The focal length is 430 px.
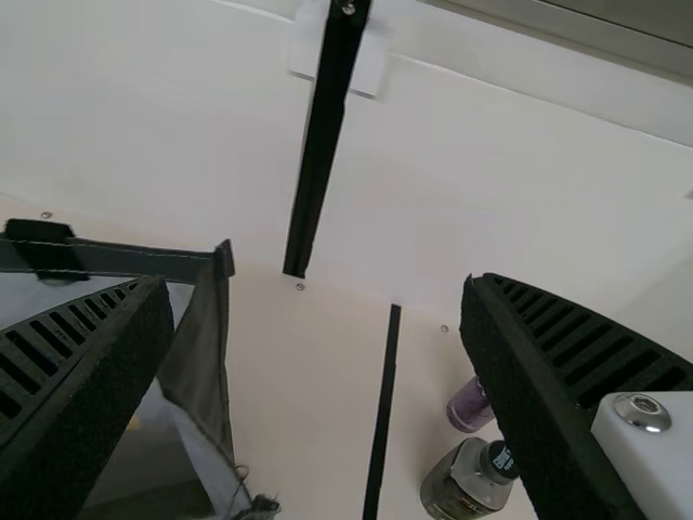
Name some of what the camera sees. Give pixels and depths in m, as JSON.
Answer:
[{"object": "can", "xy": [471, 405], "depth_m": 0.570}, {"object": "bottle", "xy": [467, 485], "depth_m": 0.447}]

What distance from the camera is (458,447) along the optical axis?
0.480m

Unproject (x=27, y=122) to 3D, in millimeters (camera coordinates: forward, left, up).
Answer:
(589, 447, 191)

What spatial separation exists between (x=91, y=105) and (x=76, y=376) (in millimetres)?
600

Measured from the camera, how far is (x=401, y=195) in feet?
1.868

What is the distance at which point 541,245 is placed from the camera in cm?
58.8

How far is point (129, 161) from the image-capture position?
0.609 m

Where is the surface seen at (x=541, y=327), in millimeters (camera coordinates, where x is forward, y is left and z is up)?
(89, -41, -14)

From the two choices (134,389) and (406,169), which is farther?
(406,169)

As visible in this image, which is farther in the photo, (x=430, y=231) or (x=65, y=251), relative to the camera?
(x=430, y=231)

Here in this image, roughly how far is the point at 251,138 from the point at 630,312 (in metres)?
0.598

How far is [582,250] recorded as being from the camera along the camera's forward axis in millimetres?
584

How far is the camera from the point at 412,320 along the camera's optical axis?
72.3 cm

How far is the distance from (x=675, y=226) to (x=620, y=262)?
0.258 feet

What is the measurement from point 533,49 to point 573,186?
0.655ft

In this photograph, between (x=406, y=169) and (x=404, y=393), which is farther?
(x=404, y=393)

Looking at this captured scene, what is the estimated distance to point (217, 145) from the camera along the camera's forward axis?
1.849 ft

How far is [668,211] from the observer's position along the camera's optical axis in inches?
20.41
